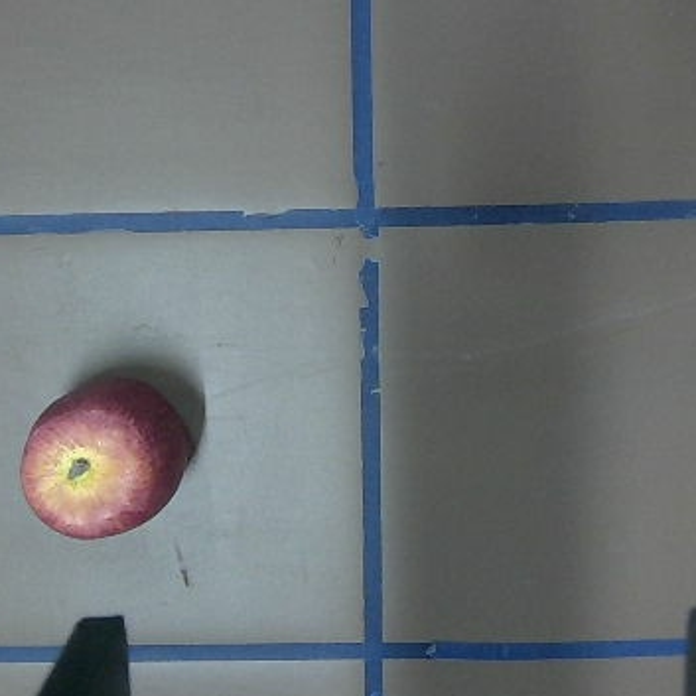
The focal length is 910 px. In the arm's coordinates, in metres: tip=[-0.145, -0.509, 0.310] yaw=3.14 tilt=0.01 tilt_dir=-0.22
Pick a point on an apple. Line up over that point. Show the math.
Apple: at (109, 452)
Spot straight below the gripper: (367, 345)
Offset right in the picture ≈ -0.122 m
Offset up in the picture ≈ -0.038 m
Picture right, in the arm's axes = (cos(yaw), sin(yaw)) = (cos(3.14), sin(3.14)) = (-1.000, 0.002)
Picture up, in the arm's axes = (-sin(yaw), cos(yaw)) = (-0.002, -1.000)
Move = offset right × picture right + offset up × picture up = -0.122 × (-1.000, 0.002) + (-0.038) × (-0.002, -1.000) = (0.122, 0.038) m
New position = tip + move = (-0.145, -0.509) + (0.122, 0.038) = (-0.023, -0.471) m
Distance to move = √(0.122² + 0.038²) = 0.128 m
Lined up before the move (within 0.02 m)? 0.128 ≥ 0.02, so no
